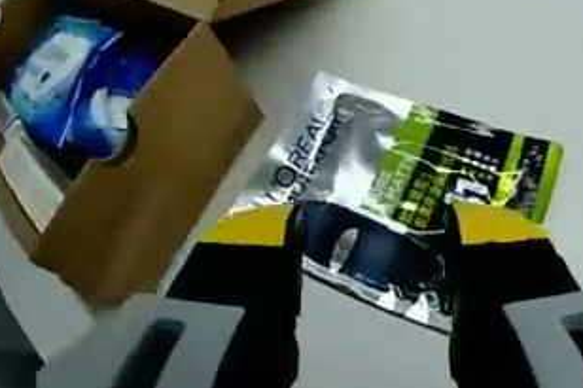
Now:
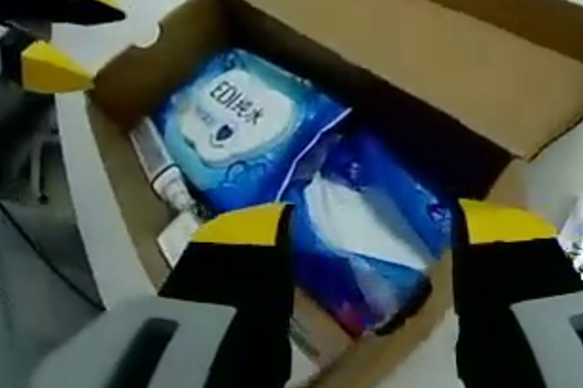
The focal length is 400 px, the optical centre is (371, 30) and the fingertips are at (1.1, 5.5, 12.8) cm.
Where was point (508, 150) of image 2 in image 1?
[197, 18]
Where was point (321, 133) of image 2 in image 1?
[100, 53]
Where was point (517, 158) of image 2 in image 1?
[200, 21]
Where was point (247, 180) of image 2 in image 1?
[56, 106]
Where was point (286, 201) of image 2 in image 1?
[76, 108]
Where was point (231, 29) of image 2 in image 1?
[54, 0]
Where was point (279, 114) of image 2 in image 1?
[78, 51]
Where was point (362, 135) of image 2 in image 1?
[137, 55]
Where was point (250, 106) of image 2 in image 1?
[63, 53]
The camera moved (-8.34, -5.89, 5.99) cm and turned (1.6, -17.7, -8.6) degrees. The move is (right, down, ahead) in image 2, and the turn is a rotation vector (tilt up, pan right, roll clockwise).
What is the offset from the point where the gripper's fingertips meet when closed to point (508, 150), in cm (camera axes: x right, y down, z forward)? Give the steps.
In image 1: (197, 18)
Lens distortion: too large to triangulate
Depth ≈ 15.2 cm
Right of the camera ≈ 5.6 cm
Down from the camera ≈ 4.9 cm
From the fingertips = (right, down, depth) − fingertips = (5.6, 4.9, 15.2) − (1.1, 5.5, 12.8) = (4.5, -0.6, 2.4) cm
Between the fingers? no
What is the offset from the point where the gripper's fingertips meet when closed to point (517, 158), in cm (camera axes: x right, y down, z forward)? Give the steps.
In image 1: (200, 21)
Lens distortion: too large to triangulate
Depth ≈ 14.9 cm
Right of the camera ≈ 5.9 cm
Down from the camera ≈ 5.2 cm
From the fingertips = (right, down, depth) − fingertips = (5.9, 5.2, 14.9) − (1.1, 5.5, 12.8) = (4.8, -0.3, 2.1) cm
Between the fingers? no
